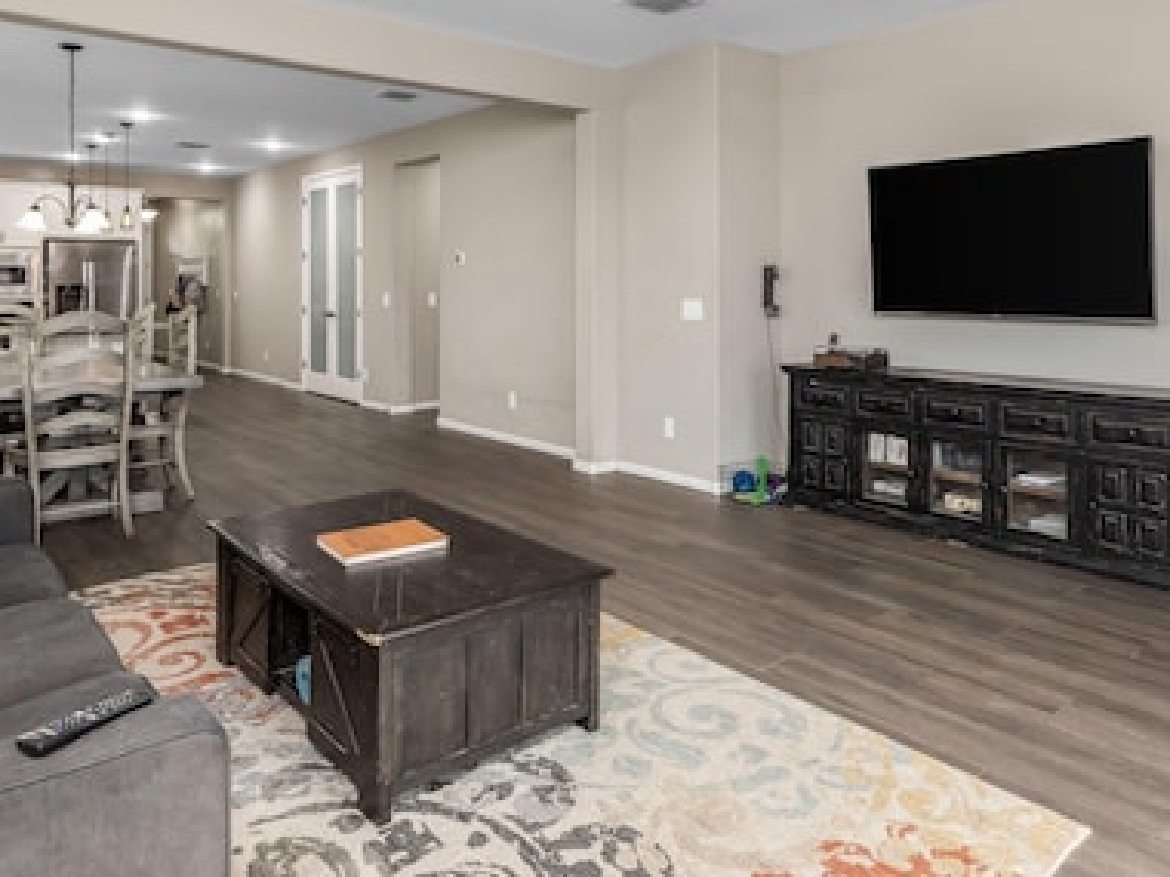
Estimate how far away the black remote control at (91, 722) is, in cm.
135.8
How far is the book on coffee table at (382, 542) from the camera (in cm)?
275.4
